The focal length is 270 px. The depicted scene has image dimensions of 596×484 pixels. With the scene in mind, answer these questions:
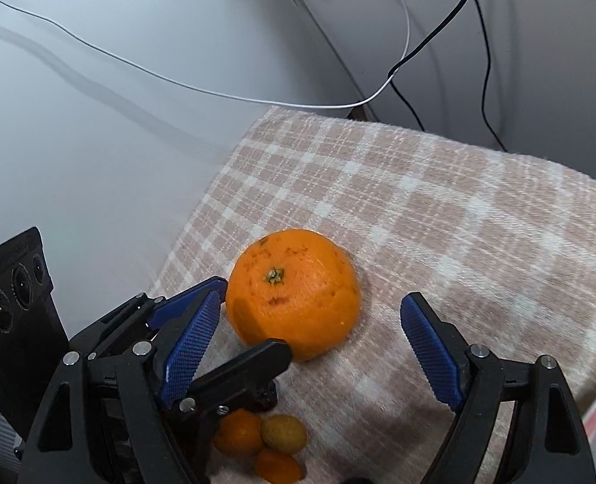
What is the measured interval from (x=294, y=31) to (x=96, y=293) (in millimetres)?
425

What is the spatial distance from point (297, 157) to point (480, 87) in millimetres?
244

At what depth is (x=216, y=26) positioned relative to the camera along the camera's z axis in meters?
0.23

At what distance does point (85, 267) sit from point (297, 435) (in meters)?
0.28

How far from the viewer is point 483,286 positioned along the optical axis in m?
0.11

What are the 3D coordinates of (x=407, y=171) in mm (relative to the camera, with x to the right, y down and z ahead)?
(72, -46, 163)

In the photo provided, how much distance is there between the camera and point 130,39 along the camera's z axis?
0.579 feet

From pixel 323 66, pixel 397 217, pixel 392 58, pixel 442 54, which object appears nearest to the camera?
pixel 397 217

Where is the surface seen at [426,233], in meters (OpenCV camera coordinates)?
(0.073, -0.004, 0.142)

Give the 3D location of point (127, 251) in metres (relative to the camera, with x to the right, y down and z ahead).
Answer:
(-0.199, 0.014, 0.273)

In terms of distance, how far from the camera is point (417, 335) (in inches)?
3.69

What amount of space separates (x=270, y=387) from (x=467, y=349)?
0.12 metres

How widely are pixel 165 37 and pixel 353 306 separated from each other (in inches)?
11.97

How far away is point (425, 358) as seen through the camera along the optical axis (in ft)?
0.28

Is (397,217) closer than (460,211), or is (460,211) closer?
(460,211)

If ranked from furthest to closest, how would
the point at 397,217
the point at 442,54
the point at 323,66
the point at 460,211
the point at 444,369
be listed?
the point at 323,66
the point at 442,54
the point at 397,217
the point at 460,211
the point at 444,369

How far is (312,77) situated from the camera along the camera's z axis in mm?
337

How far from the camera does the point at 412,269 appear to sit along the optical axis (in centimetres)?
14.0

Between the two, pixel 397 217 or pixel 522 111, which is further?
pixel 522 111

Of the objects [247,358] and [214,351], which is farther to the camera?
[214,351]

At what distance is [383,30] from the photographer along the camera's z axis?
244 millimetres

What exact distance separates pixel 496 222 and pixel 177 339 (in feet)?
0.52

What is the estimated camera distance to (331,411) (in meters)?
0.13
